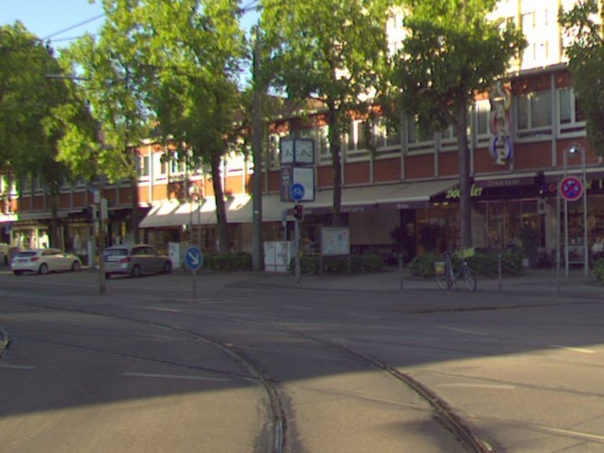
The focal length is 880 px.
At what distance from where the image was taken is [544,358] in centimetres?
1093

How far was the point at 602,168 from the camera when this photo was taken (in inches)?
1262

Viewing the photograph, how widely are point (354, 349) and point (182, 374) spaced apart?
283 centimetres

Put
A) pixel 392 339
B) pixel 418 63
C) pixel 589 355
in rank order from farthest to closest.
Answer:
pixel 418 63
pixel 392 339
pixel 589 355

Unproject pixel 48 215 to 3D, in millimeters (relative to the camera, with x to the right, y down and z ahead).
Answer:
(-16145, -679, 62685)

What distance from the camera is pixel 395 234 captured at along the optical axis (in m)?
42.7

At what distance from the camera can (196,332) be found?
1689 cm

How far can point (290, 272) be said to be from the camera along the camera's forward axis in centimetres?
3844

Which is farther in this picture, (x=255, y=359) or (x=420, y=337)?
(x=420, y=337)

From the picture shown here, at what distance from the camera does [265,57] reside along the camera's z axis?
3841 centimetres

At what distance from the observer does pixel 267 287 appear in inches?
1406

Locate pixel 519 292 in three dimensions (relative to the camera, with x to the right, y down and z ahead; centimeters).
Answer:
(640, 191, 2553)

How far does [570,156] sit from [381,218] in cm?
1386

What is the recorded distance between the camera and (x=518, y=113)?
3559cm

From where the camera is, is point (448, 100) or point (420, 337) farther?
point (448, 100)

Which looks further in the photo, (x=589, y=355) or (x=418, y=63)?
(x=418, y=63)

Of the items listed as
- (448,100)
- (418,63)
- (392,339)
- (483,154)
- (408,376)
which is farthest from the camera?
(483,154)

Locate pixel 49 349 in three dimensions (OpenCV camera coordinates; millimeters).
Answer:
(-3859, 1891, 15055)

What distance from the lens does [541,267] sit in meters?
35.2

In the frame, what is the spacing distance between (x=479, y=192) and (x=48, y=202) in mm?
33688

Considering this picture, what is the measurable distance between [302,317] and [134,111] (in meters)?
37.7

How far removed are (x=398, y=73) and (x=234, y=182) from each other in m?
21.7

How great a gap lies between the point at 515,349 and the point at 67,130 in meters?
55.5
